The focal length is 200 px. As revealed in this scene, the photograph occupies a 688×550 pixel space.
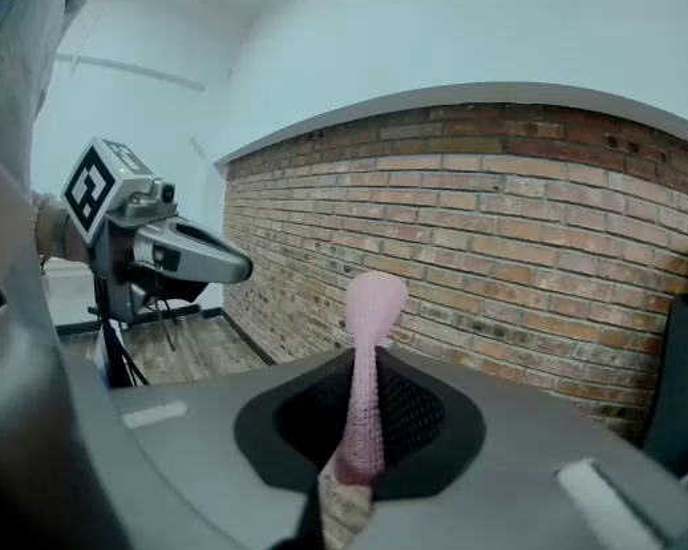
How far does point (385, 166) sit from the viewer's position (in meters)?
0.628

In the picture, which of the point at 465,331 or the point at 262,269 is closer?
the point at 465,331

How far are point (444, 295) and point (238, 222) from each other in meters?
1.523

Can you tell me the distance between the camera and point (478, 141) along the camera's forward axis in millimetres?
421

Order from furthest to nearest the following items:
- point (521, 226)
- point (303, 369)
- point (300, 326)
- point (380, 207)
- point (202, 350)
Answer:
1. point (202, 350)
2. point (300, 326)
3. point (380, 207)
4. point (521, 226)
5. point (303, 369)

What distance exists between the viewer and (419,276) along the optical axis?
2.012 feet

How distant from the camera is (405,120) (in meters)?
0.548

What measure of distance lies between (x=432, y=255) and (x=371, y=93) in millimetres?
546

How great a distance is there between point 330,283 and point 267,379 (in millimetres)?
802

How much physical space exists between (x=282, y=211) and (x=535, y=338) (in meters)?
1.206

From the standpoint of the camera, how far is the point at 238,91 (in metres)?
1.091

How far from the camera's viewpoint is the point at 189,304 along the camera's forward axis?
1773 mm

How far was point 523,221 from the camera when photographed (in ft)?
1.283

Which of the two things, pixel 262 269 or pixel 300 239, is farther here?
pixel 262 269

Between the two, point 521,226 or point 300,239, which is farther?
point 300,239

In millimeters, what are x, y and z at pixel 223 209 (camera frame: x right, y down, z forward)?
(-1136, -584, 1691)

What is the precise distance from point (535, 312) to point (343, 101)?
885 mm

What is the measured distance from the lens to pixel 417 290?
0.622m

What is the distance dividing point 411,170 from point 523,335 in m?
0.613

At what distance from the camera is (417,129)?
0.529m

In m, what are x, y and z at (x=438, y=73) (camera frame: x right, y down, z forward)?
(0.234, -0.521, 0.331)

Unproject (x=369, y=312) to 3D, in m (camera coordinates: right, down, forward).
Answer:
(0.015, 0.023, 0.119)

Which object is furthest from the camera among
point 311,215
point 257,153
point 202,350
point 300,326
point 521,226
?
point 202,350
